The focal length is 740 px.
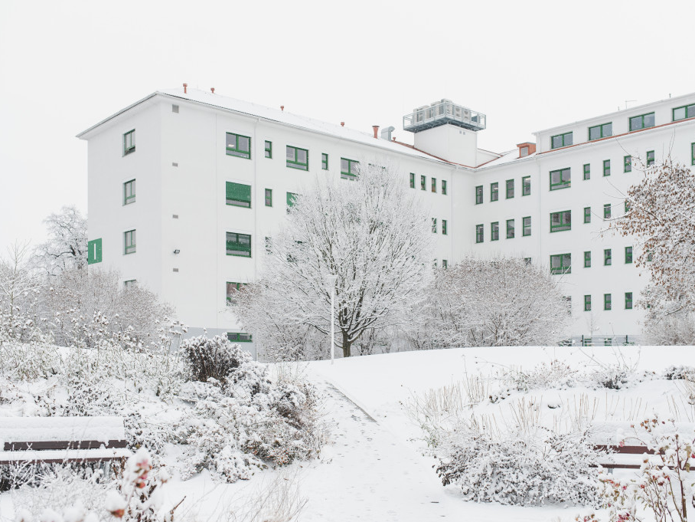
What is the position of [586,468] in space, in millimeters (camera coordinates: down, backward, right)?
(2418, -8533, 2788)

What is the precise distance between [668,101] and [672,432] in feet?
126

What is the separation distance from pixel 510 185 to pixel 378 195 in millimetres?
21510

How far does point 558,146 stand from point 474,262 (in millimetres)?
17676

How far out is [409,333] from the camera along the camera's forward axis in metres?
32.0

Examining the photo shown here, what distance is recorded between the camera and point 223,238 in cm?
3703

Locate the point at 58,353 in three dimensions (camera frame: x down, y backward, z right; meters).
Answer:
(1.60, -12.80, -5.00)

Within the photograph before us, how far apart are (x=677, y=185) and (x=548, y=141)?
30.6 m

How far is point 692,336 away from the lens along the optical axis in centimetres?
3261

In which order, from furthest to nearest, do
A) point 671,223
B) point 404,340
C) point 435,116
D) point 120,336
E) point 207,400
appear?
point 435,116, point 404,340, point 671,223, point 120,336, point 207,400

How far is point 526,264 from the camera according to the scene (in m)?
33.8

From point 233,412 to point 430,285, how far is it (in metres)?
21.2

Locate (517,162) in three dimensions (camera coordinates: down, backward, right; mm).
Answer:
(-6367, -47636, 11020)

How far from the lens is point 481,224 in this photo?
50.0 m

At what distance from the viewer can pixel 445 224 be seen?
158 ft

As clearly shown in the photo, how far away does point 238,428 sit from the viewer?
10.7m

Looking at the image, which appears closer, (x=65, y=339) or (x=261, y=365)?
(x=261, y=365)

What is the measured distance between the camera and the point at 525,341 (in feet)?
97.9

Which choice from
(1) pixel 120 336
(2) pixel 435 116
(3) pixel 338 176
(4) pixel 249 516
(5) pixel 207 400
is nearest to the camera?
(4) pixel 249 516

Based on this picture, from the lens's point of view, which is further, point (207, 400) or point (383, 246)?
point (383, 246)

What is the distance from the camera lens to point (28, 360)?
12.0 m

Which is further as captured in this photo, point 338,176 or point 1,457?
point 338,176

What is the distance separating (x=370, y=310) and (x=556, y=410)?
51.1 ft
